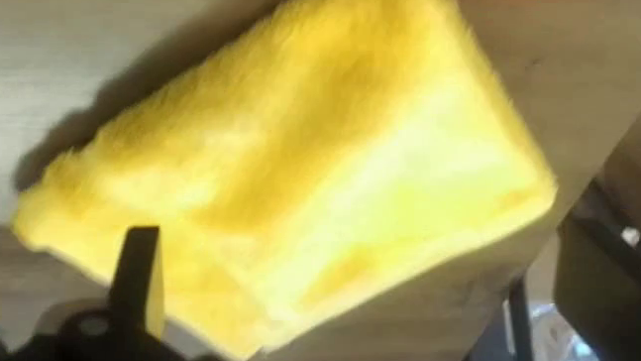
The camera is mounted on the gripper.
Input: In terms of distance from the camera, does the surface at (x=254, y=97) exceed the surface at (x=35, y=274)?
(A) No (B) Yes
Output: A
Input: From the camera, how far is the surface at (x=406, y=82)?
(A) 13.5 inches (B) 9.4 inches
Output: B
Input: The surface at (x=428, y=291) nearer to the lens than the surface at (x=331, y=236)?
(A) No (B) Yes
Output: A
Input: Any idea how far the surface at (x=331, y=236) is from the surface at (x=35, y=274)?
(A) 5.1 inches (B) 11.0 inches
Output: A
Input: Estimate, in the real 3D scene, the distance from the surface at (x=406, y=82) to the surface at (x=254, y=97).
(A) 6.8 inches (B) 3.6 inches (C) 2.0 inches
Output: C
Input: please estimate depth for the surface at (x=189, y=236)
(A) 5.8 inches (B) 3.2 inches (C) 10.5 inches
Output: C
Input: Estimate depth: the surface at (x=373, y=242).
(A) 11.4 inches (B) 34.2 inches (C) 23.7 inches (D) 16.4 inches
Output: A
